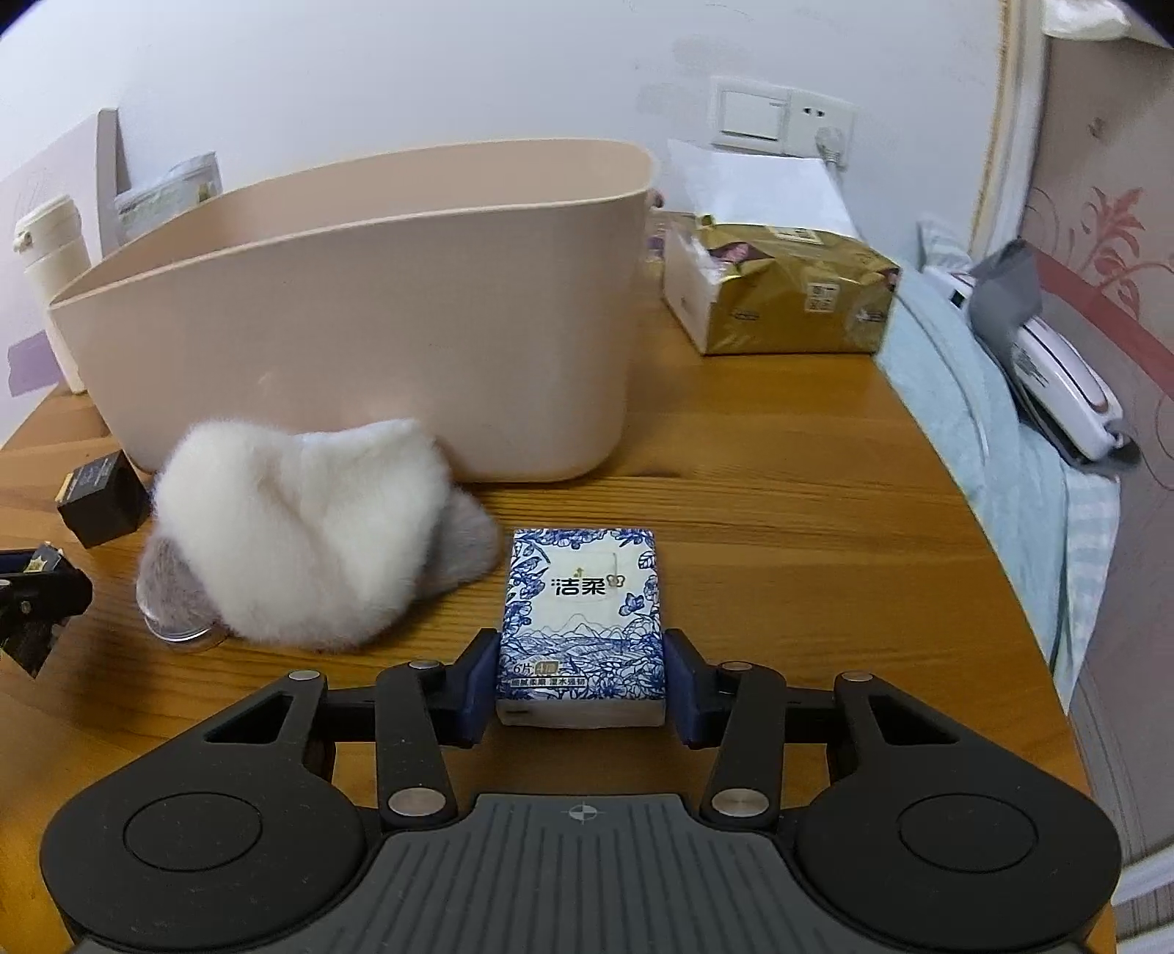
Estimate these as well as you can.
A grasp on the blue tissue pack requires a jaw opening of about 3.9 cm.
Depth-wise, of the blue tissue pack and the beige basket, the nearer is the blue tissue pack.
